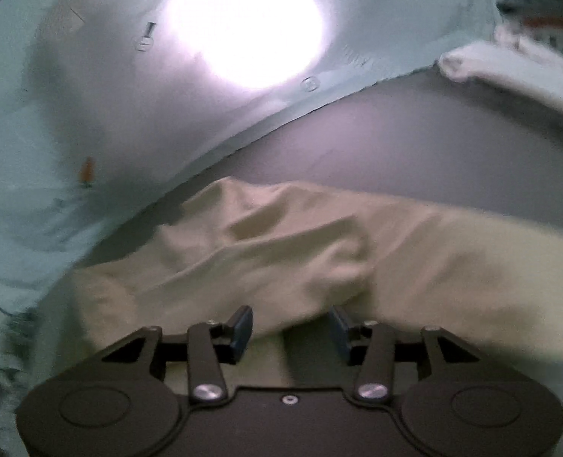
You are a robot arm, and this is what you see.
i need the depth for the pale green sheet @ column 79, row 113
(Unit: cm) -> Estimated at 40.8 centimetres.
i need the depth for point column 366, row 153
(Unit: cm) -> Estimated at 32.2 centimetres.
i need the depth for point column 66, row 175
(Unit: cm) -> Estimated at 48.4 centimetres.
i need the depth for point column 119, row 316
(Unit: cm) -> Estimated at 29.1 centimetres.
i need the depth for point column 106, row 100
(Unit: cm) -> Estimated at 40.6 centimetres.
